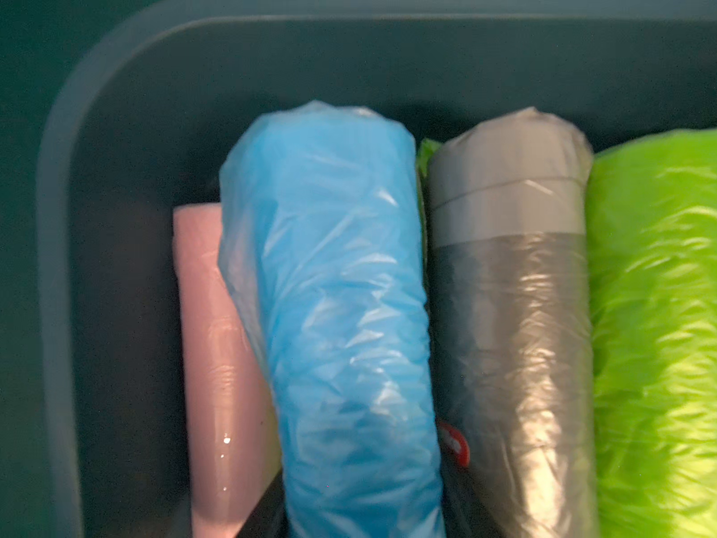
(1) Tell me the distance between the camera and the pink roll seen at (x=216, y=349). Roughly is fine.
Solution: 11 cm
(2) How far from the camera would you say pixel (x=640, y=267) is? Roughly is fine.
Solution: 8 cm
(3) quick check: pixel (x=658, y=457) or pixel (x=186, y=228) closer to cam?
Solution: pixel (x=658, y=457)
(4) Along the camera's viewing axis, how much farther is pixel (x=444, y=285) than pixel (x=389, y=480)? Roughly is fine.
Solution: 3 cm
(5) How far away does pixel (x=506, y=270) sit from the point where this was shot? Roughly is fine.
Solution: 8 cm
(6) From where this photo was taken, how far away is pixel (x=587, y=239)? Roughly is fine.
Solution: 9 cm
(7) Quick check: how far is pixel (x=389, y=480) from the pink roll seen at (x=216, y=349)? Roughly is fine.
Solution: 8 cm
(8) Judging from the image, how far is pixel (x=587, y=239) from pixel (x=506, y=270)? Roughly is fine.
Solution: 3 cm
